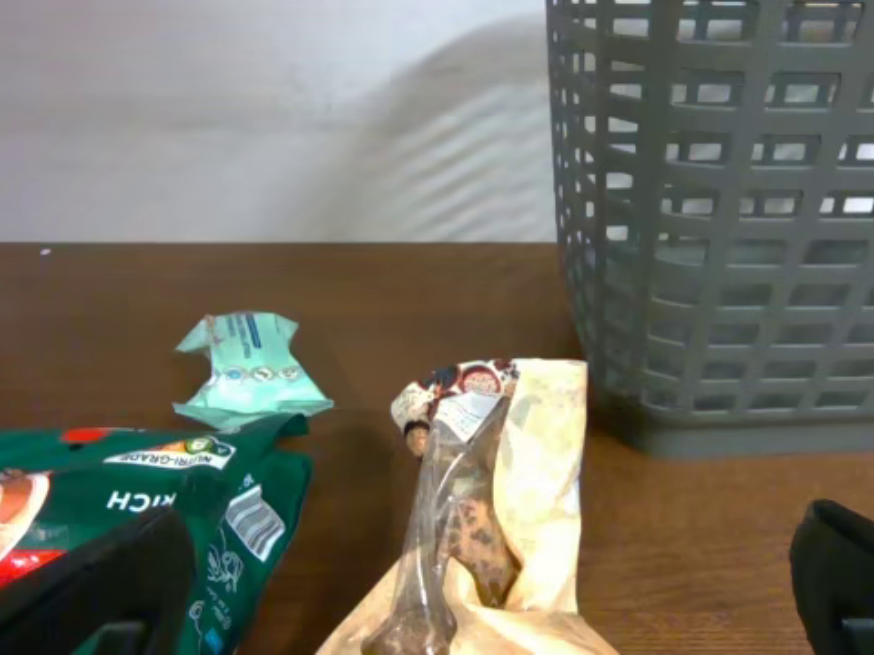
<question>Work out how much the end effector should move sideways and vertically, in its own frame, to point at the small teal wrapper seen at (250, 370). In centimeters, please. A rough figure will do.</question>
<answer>Left 16 centimeters and down 10 centimeters.</answer>
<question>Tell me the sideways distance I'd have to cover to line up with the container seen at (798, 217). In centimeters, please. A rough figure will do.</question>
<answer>Right 12 centimeters.</answer>
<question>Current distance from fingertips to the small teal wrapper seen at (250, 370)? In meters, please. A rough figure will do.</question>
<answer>About 0.30 meters.</answer>
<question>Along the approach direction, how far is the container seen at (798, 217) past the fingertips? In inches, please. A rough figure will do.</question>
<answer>About 7 inches.</answer>
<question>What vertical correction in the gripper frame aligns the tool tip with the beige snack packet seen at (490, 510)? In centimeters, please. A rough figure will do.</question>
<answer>Down 10 centimeters.</answer>
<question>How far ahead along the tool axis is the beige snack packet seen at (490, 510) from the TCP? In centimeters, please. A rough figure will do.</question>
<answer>About 11 centimeters.</answer>
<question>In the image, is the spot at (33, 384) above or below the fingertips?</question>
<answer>Above.</answer>
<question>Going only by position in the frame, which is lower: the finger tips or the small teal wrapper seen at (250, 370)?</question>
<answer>The finger tips.</answer>
